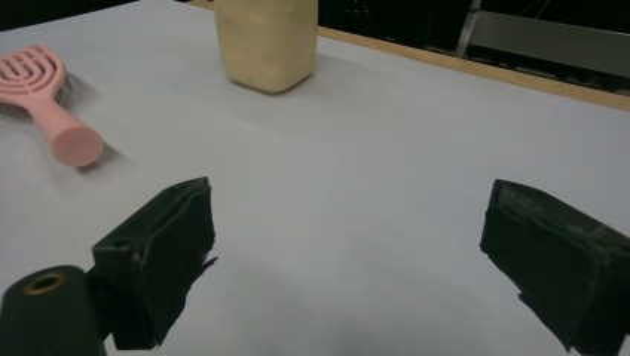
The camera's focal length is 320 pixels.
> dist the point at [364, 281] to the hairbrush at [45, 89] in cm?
31.2
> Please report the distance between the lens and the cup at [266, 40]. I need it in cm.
29.2
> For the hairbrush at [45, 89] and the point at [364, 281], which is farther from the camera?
hairbrush at [45, 89]
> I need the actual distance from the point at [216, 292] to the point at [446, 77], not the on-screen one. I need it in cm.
33.9
